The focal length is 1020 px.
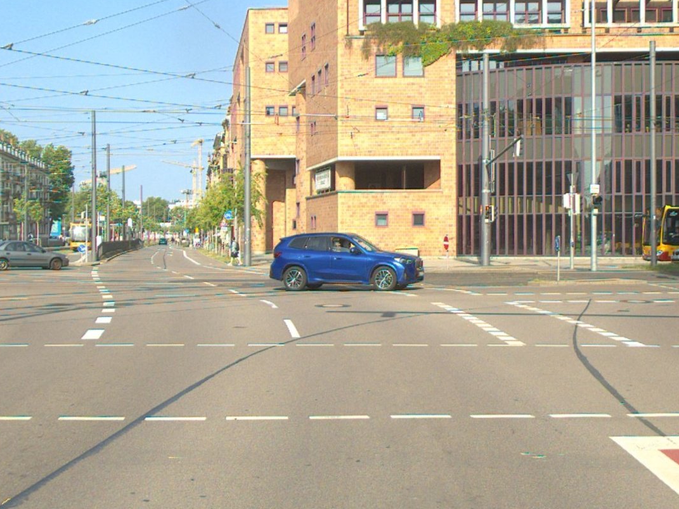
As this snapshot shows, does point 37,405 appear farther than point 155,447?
Yes

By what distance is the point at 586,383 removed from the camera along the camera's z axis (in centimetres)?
1088

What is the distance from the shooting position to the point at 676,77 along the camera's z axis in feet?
205

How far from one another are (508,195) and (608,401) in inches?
2222

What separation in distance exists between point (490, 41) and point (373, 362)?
185 feet

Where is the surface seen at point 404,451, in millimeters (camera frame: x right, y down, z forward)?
(478, 1366, 7489)

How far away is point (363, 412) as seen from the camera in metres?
9.05

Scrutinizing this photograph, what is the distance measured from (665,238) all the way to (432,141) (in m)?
20.3

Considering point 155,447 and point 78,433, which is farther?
point 78,433

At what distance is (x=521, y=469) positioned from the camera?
684 cm

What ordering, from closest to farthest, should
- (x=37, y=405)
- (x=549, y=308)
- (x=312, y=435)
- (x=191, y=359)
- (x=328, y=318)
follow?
(x=312, y=435) → (x=37, y=405) → (x=191, y=359) → (x=328, y=318) → (x=549, y=308)

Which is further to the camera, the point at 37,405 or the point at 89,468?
the point at 37,405

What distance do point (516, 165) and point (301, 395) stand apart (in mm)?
56545

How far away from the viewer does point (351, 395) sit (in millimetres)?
9912

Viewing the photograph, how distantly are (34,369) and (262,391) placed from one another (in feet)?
10.4

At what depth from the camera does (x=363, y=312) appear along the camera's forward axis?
20832mm

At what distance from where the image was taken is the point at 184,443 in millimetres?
7657

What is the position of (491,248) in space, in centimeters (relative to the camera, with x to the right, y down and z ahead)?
(985, -36, 6602)

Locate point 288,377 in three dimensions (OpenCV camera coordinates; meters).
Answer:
(-0.56, 1.28, 11.30)

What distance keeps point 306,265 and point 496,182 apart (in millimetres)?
37705

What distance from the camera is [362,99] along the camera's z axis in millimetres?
67027

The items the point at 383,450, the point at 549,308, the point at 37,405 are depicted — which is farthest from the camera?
the point at 549,308

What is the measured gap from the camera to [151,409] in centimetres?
908
